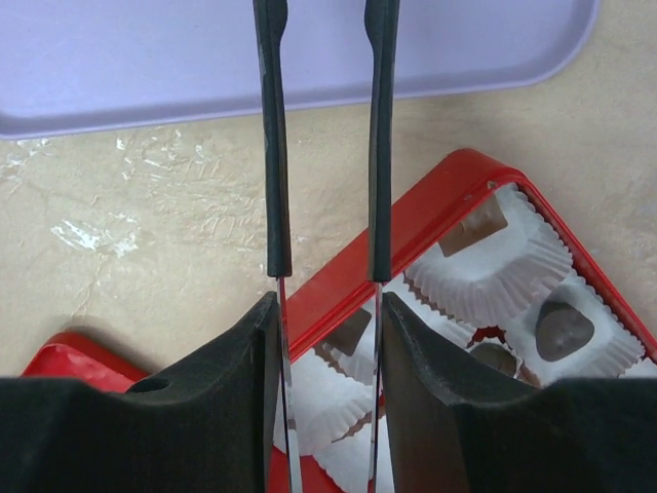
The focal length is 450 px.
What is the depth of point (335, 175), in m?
0.235
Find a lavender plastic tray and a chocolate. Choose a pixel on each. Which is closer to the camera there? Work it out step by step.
Lavender plastic tray: at (38, 67), depth: about 20.8 cm
Chocolate: at (565, 328), depth: about 24.9 cm
Depths: 20.8 < 24.9
Answer: lavender plastic tray
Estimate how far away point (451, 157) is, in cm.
22.8
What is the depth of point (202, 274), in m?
0.252
